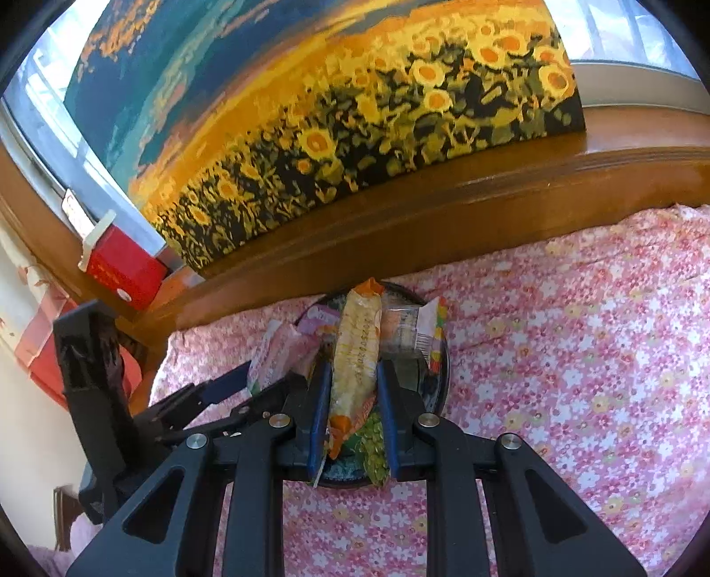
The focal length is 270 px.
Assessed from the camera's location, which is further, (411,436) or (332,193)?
(332,193)

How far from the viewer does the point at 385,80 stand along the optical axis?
0.480 ft

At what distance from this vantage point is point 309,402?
8.8cm

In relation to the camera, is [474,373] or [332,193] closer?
[474,373]

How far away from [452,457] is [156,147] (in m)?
0.349

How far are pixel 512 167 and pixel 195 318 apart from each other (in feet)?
1.464

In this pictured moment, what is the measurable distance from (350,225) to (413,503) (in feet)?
0.687

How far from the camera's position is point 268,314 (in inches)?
11.73

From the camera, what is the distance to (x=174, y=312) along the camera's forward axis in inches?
15.26

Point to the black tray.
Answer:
[443, 369]

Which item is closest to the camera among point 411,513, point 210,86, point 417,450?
point 417,450

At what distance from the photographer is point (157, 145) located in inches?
7.95

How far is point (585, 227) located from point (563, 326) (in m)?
0.082

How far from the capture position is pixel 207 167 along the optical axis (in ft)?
0.730

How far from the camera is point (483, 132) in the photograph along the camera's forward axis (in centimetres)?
16.0

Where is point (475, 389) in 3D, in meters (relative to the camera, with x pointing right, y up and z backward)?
(0.080, -0.061, -0.162)

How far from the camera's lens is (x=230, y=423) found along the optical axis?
12.3 centimetres

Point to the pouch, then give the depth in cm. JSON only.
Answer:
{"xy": [275, 355], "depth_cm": 17.8}

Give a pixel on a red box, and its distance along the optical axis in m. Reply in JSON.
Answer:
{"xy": [124, 271], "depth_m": 0.425}

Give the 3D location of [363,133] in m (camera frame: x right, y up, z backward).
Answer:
(0.006, 0.126, -0.183)
